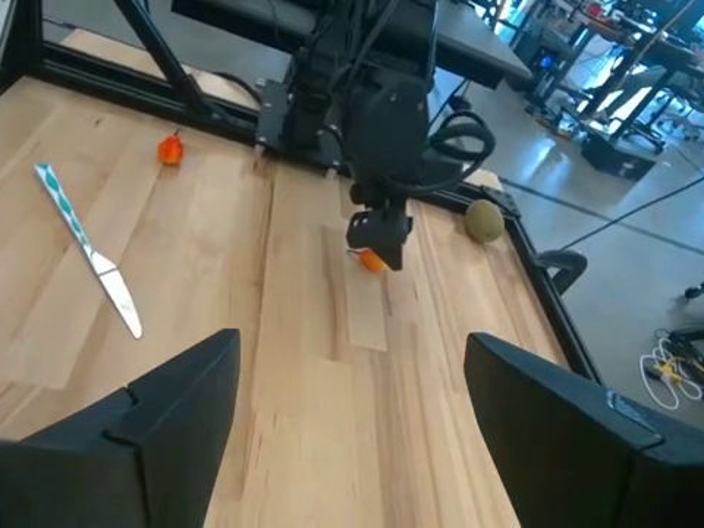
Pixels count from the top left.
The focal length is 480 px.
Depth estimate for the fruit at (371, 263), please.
57cm
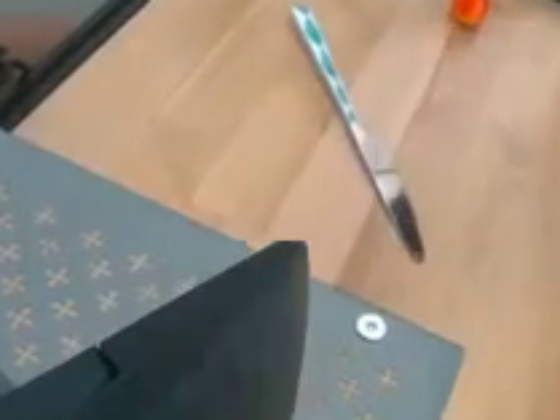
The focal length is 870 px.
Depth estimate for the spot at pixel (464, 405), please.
44cm
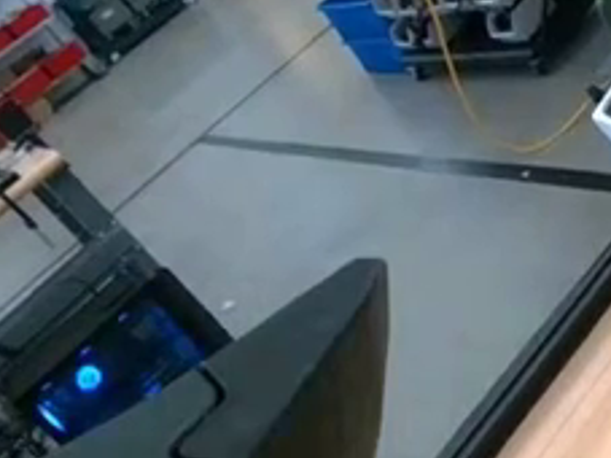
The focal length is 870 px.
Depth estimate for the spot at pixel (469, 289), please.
243cm
